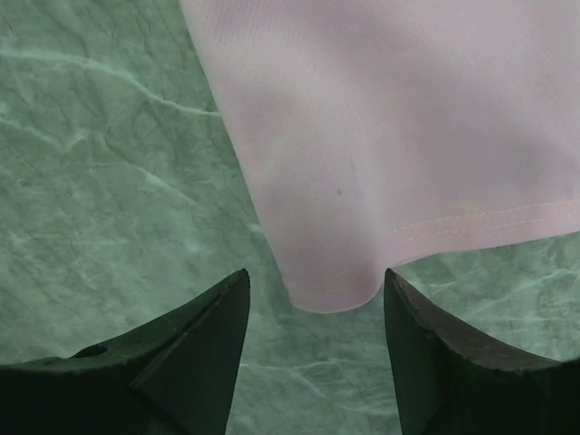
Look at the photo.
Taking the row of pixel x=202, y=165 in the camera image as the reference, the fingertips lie below it.
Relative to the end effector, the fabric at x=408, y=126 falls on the right.
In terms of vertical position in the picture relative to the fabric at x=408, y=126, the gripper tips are further down.
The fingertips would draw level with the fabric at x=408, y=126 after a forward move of 0.042 metres.
